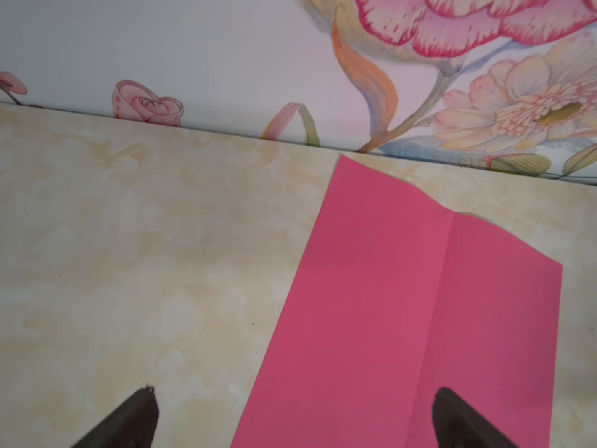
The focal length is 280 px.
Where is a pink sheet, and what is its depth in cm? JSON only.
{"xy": [423, 300], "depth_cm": 20.8}
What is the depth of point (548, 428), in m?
0.200
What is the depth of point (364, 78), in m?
0.167
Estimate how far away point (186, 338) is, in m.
0.175
